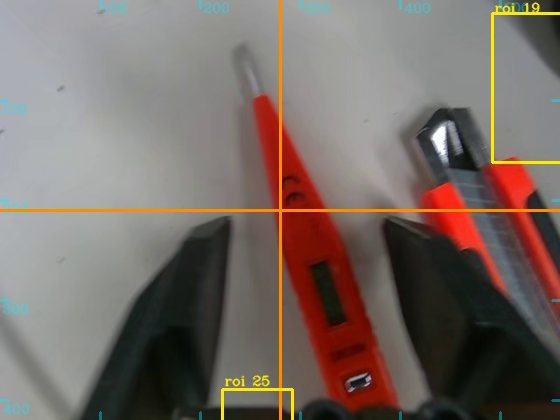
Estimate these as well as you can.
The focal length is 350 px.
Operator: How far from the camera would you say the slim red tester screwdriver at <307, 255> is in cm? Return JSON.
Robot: {"estimate_cm": 9.5}
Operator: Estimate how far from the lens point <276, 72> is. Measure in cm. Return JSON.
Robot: {"estimate_cm": 11.0}
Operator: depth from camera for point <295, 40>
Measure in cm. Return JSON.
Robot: {"estimate_cm": 11.2}
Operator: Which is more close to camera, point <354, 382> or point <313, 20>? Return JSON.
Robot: {"estimate": "point <354, 382>"}
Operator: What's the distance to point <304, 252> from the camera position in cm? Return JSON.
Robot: {"estimate_cm": 9.5}
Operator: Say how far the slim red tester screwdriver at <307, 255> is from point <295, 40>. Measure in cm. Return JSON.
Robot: {"estimate_cm": 6.9}
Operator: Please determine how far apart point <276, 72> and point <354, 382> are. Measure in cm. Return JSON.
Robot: {"estimate_cm": 9.4}
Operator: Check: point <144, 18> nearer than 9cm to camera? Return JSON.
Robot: {"estimate": false}
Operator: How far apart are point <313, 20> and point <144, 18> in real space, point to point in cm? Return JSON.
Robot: {"estimate_cm": 5.5}
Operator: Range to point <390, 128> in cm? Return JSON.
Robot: {"estimate_cm": 11.0}
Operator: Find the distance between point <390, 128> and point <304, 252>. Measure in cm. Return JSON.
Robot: {"estimate_cm": 4.9}
